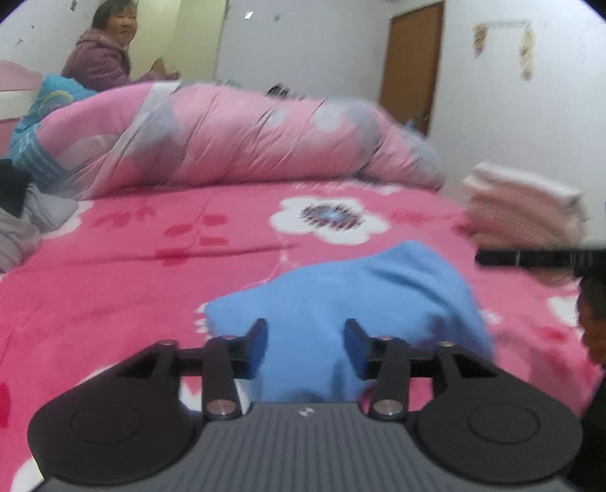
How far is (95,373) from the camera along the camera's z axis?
0.535ft

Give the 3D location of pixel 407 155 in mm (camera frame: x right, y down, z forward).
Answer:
(368, -370, 921)

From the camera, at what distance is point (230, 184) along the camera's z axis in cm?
65.8

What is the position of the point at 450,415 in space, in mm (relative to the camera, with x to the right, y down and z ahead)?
(34, 37, 53)

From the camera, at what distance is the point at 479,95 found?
53.95 inches

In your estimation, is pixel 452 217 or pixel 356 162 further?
pixel 356 162

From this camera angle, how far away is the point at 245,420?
0.06m

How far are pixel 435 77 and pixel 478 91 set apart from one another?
1.586 feet

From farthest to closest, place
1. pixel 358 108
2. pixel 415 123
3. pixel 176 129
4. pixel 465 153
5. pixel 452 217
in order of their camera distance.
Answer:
pixel 415 123, pixel 465 153, pixel 358 108, pixel 452 217, pixel 176 129

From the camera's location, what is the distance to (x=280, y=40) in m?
2.01

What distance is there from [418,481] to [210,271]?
0.33 m

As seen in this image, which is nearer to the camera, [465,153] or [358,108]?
[358,108]

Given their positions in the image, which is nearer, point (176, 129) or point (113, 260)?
point (113, 260)

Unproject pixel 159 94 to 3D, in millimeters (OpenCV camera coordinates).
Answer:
(-341, -386, 520)

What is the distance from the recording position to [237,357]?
9.4 centimetres

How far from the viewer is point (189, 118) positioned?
0.54 metres

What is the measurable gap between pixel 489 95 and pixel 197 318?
1.98 meters

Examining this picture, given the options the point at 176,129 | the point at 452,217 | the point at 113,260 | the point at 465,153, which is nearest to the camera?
the point at 113,260

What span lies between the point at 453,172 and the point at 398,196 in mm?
1292

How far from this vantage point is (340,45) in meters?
2.14

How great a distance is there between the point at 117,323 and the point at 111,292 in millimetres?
57

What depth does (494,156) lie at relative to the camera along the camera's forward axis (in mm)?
1371

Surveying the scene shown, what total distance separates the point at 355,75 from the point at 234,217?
259.1 centimetres
